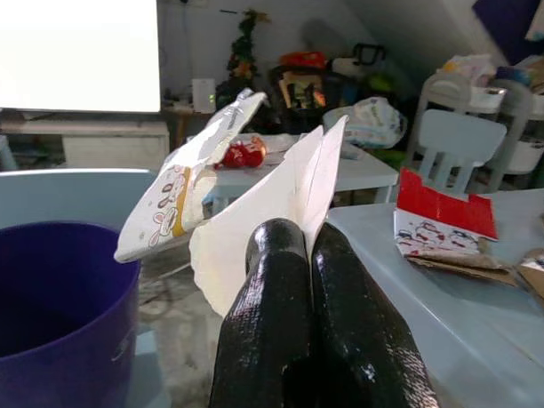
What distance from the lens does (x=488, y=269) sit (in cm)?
29.9

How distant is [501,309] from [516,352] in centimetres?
4.3

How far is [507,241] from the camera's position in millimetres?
371

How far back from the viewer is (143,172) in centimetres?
70.1

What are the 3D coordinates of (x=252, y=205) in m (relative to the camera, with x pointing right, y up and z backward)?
(-0.007, -0.001, -0.139)

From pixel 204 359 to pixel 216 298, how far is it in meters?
1.057

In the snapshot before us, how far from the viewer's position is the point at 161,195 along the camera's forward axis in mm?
181

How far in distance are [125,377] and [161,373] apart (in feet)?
0.577

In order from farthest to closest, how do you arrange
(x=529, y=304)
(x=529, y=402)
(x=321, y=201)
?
1. (x=529, y=304)
2. (x=529, y=402)
3. (x=321, y=201)

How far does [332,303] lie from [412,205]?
0.351m

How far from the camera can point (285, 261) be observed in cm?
7.2

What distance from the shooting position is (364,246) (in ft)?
1.119

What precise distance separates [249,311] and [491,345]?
0.253 m

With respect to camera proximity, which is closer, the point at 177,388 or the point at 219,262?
the point at 219,262

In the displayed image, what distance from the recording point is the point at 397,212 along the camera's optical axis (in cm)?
38.0

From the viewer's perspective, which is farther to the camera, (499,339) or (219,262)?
(499,339)

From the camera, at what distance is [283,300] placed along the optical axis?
0.065 metres

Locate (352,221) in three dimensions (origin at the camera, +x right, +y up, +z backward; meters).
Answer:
(0.084, -0.018, -0.377)

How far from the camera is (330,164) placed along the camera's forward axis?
110 millimetres

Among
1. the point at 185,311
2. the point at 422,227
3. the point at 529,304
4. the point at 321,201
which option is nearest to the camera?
the point at 321,201

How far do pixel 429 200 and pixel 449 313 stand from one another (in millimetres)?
153

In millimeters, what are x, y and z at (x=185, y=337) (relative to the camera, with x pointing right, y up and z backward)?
(-276, -423, -1145)
